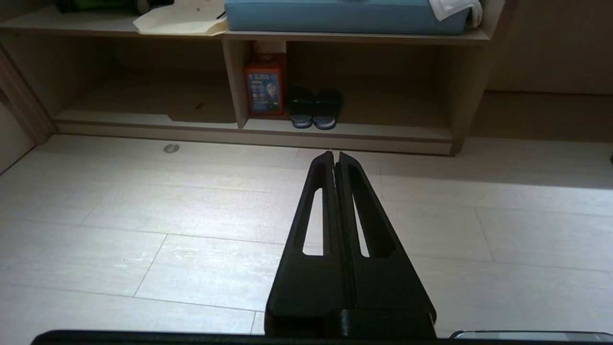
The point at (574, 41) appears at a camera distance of 133.3 cm.
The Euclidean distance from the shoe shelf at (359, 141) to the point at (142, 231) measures 78.4 cm.
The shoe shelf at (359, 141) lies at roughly 116.9 cm from the camera.
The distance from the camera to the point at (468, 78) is 102.0 cm.
